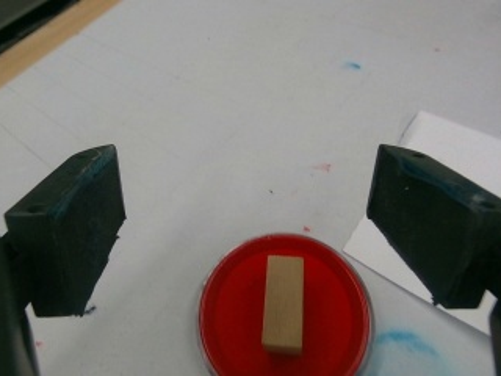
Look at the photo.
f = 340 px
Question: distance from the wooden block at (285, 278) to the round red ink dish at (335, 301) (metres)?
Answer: 0.033 m

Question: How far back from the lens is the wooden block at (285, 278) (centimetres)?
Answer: 13.8 cm

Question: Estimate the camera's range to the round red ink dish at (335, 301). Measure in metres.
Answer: 0.153 m

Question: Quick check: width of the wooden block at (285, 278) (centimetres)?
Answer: 1.4 cm

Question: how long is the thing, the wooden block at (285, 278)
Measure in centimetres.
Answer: 3.6 cm

